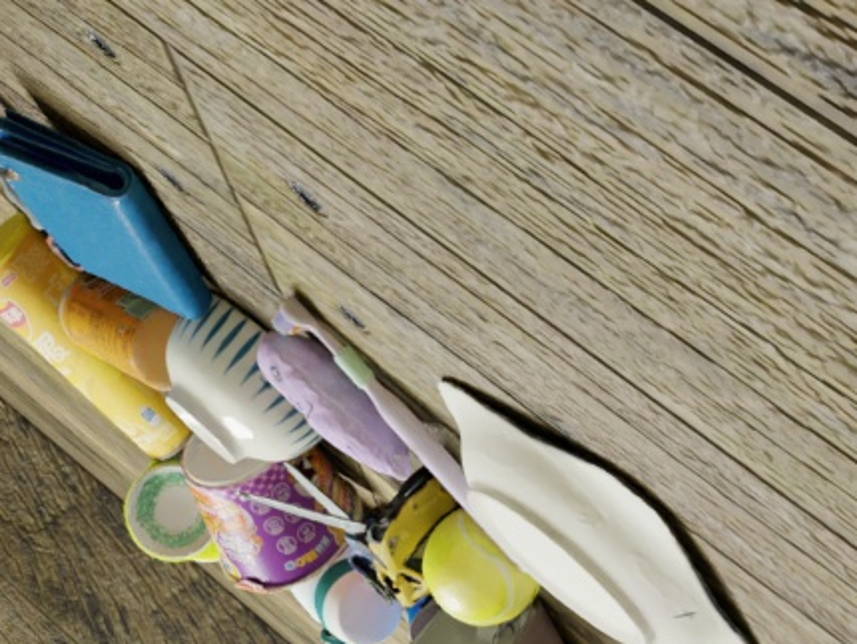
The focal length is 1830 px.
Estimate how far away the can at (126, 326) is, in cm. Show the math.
Edges: (60, 298), (166, 354)
True size ≈ 8.1 cm
Size in the image = √((166 − 60)² + (354 − 298)²) = 120 px
Depth = focal length × true size ÷ size in the image = 1830 × 8.1 ÷ 120 = 123.5 cm
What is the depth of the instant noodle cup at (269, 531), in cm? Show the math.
Edges: (191, 493), (353, 493)
True size ≈ 11.2 cm
Size in the image = 353 − 191 = 162 px
Depth = focal length × true size ÷ size in the image = 1830 × 11.2 ÷ 162 = 126.5 cm
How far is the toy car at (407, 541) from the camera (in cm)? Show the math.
Edges: (425, 468), (384, 592)
True size ≈ 7.4 cm
Size in the image = √((425 − 384)² + (592 − 468)²) = 131 px
Depth = focal length × true size ÷ size in the image = 1830 × 7.4 ÷ 131 = 103.4 cm
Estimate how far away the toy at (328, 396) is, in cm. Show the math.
Edges: (265, 331), (405, 480)
True size ≈ 11.0 cm
Size in the image = √((405 − 265)² + (480 − 331)²) = 204 px
Depth = focal length × true size ÷ size in the image = 1830 × 11.0 ÷ 204 = 98.7 cm
